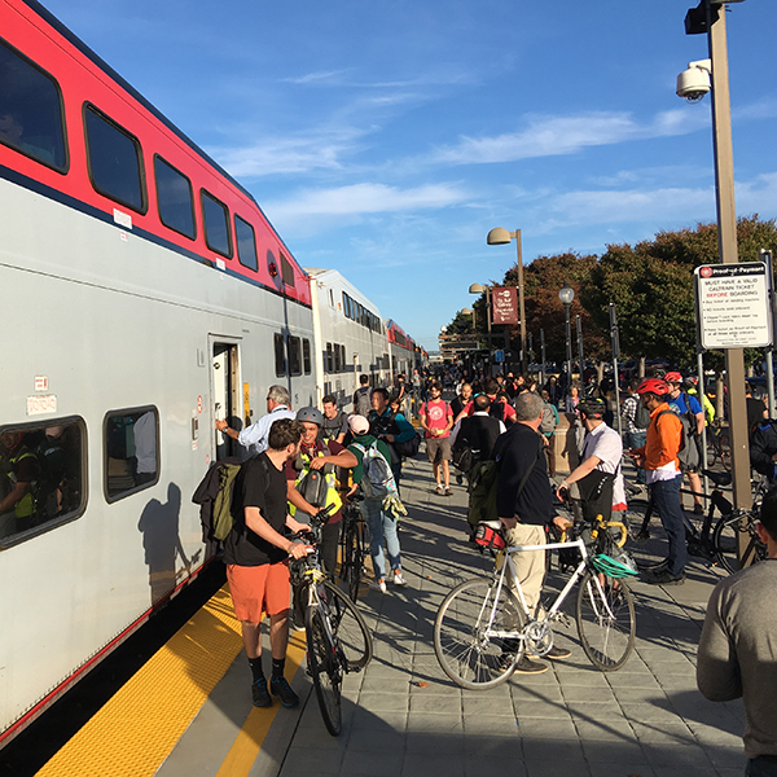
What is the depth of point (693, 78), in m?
6.730
